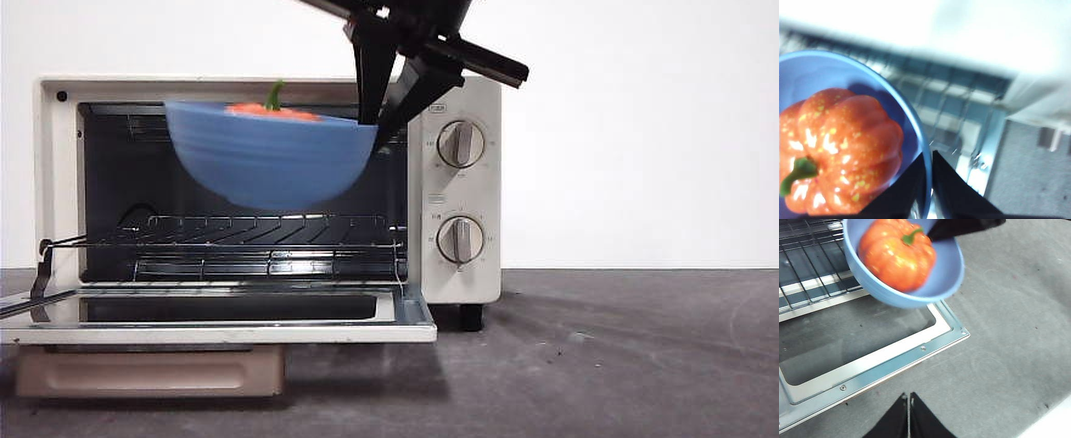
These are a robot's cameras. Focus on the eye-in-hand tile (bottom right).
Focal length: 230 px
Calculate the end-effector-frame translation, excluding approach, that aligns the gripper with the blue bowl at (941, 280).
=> The offset is 39 mm to the right and 42 mm up.
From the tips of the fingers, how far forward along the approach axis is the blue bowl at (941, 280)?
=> 194 mm in the pointing direction.
